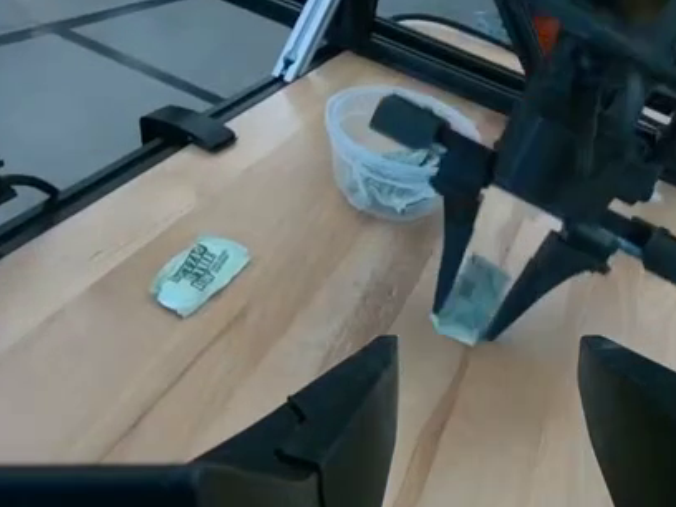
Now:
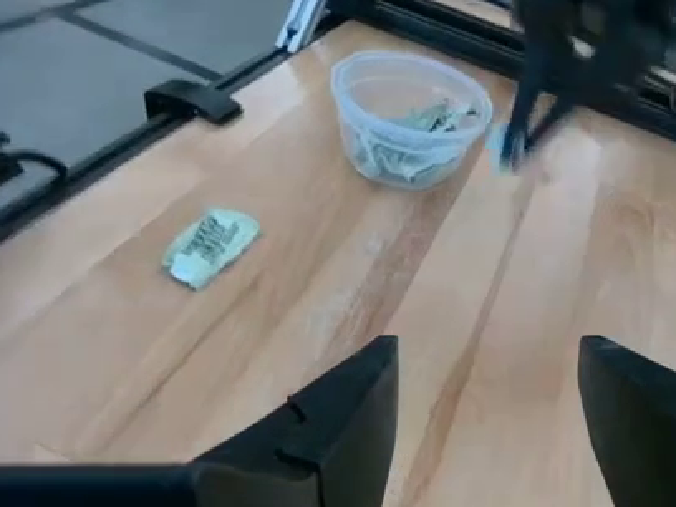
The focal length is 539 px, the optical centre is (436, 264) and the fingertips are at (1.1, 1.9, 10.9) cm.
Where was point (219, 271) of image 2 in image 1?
[208, 299]
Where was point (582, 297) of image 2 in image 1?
[566, 330]
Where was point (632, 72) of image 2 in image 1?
[620, 113]
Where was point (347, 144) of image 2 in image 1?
[339, 176]
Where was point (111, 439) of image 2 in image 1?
[100, 458]
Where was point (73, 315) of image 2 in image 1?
[60, 341]
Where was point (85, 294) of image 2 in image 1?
[73, 319]
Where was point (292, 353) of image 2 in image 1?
[278, 383]
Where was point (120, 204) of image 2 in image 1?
[110, 230]
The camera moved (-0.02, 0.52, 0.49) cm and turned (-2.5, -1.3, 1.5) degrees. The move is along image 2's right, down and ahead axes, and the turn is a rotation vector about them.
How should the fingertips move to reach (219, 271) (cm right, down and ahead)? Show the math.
In image 1: (208, 299)
Lens distortion: small
Without the rotation = (208, 299) rotated by (2.5, 1.3, -1.5) degrees = (223, 281)
Parallax in y = 281 - 271 = 10 px
Pixels from centre = 281 - 264 = 17 px
Depth = (focal length * move down - pixels from centre * move ahead) / parallax = (539 * 0.52 - 17 * 0.49) / 10 = (280.28 - 8.33) / 10 = 271.95 / 10 = 27.2 cm
Right of the camera = (x - centre x) * depth / focal length = (219 - 436) * 27.2 / 539 = -11.0 cm
Down from the camera = (y - centre y) * depth / focal length = (271 - 264) * 27.2 / 539 = 0.4 cm
Offset = (right, down, depth) - fingertips = (-11.0, 0.4, 27.2) - (1.1, 1.9, 10.9) = (-12.1, -1.5, 16.3) cm
If I closed now, would that point be between the fingertips? no
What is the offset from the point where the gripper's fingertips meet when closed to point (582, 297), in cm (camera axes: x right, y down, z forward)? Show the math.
In image 1: (566, 330)
Lens distortion: small
Without the rotation = (566, 330) rotated by (2.5, 1.3, -1.5) degrees = (580, 303)
Parallax in y = 303 - 297 = 6 px, too small to triangulate
Estimated depth ≈ 32.3 cm
Right of the camera = (x - centre x) * depth / focal length = (582 - 436) * 32.3 / 539 = 8.7 cm
Down from the camera = (y - centre y) * depth / focal length = (297 - 264) * 32.3 / 539 = 2.0 cm
Offset = (right, down, depth) - fingertips = (8.7, 2.0, 32.3) - (1.1, 1.9, 10.9) = (7.6, 0.1, 21.4) cm
If I closed now, would that point be between the fingertips? no
